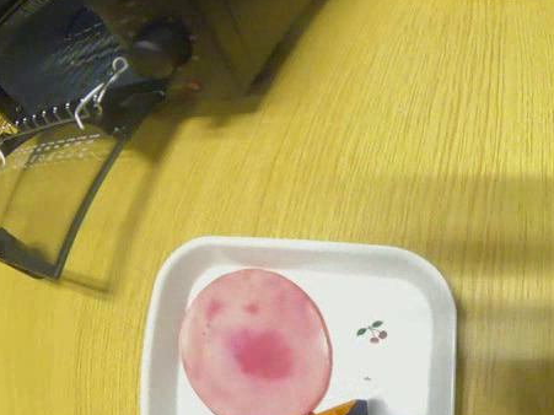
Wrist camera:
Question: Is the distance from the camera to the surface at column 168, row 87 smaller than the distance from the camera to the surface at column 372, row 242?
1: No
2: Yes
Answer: 1

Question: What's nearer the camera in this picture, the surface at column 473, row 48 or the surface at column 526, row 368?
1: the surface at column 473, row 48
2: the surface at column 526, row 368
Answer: 2

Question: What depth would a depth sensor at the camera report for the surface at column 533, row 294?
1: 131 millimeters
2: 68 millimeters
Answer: 1

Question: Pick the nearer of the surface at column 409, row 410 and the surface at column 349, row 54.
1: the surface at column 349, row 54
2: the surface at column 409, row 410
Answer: 2

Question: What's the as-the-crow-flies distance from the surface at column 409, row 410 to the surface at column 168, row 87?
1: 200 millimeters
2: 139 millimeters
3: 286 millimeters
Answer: 3

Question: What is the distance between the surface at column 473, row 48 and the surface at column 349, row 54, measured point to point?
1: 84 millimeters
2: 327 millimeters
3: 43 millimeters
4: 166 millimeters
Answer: 1

